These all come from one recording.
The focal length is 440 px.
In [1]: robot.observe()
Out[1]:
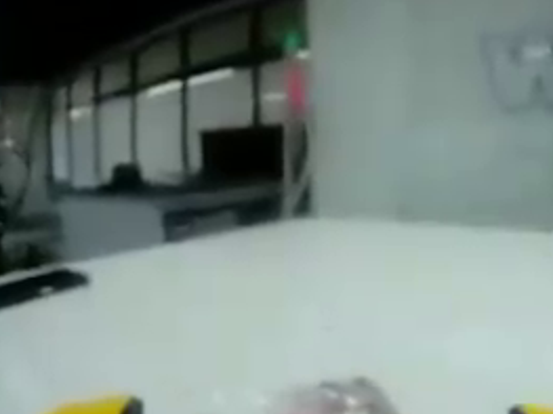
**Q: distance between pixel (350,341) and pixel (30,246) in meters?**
3.05 m

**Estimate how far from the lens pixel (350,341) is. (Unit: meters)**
0.38 m

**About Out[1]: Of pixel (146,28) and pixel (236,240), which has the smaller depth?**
Pixel (236,240)

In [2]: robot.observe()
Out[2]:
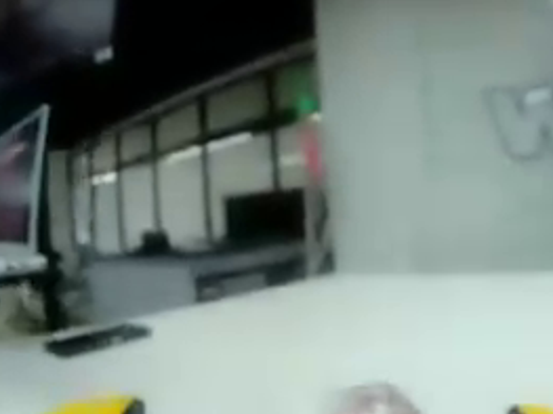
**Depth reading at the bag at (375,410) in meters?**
0.32 m

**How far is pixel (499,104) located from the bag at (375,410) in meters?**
2.59 m

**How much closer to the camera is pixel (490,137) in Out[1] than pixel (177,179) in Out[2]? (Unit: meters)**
2.40 m

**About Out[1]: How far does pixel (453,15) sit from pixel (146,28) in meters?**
3.30 m

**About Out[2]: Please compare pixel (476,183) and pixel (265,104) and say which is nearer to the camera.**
Pixel (476,183)

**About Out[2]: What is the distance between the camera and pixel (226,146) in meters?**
4.38 m

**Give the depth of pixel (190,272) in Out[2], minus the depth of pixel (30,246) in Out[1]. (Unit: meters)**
-0.52 m

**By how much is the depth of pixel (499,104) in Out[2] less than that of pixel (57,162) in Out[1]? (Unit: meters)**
2.50 m

